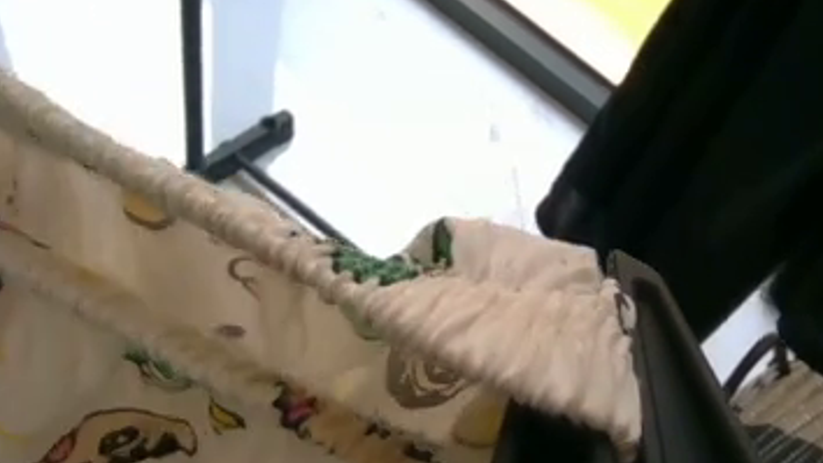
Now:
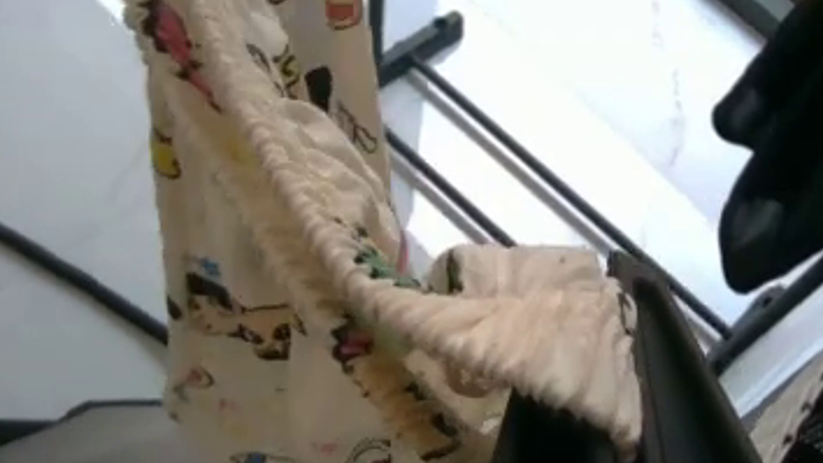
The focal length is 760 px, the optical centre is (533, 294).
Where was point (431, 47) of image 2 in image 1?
[259, 147]
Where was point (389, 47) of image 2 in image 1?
[213, 148]
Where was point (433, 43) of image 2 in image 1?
[261, 143]
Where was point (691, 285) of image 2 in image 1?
hidden
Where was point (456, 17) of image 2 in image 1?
[286, 116]
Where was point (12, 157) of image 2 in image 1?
out of view
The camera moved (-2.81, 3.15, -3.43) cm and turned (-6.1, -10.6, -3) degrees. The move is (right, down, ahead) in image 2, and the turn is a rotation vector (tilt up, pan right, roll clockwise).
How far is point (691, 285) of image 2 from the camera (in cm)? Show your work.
Same point in image 1: hidden, so can't triangulate
Estimated depth ≈ 121.7 cm
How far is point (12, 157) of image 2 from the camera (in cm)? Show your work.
Same point in image 1: out of view, so can't triangulate
Estimated depth ≈ 103.7 cm
